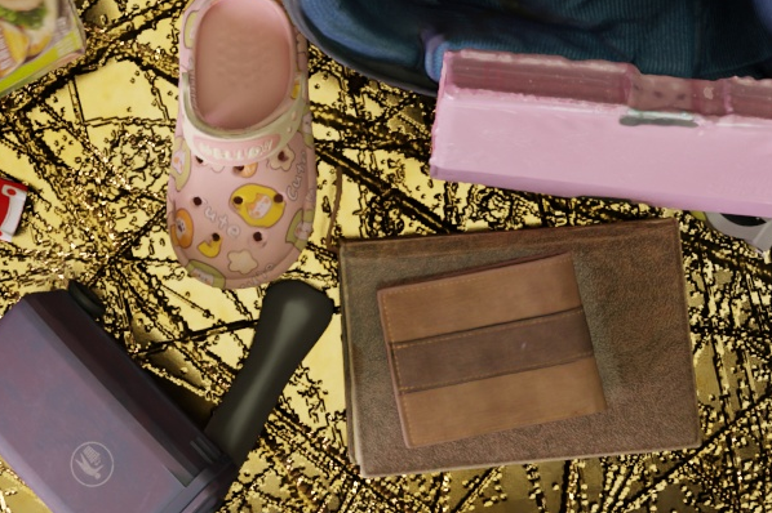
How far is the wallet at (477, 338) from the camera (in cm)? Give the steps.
Edges: (389, 368), (589, 329)
True span ≈ 12.0 cm
Span in the image = √((589 - 389)² + (368 - 329)²) = 204 px
Focal length ≈ 1180 px
Depth = focal length · true span / span in the image = 1180 · 12.0 / 204 = 69.4 cm
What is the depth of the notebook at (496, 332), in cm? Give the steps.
Edges: (344, 361), (691, 334)
True span ≈ 21.4 cm
Span in the image = √((691 - 344)² + (361 - 334)²) = 348 px
Depth = focal length · true span / span in the image = 1180 · 21.4 / 348 = 72.6 cm
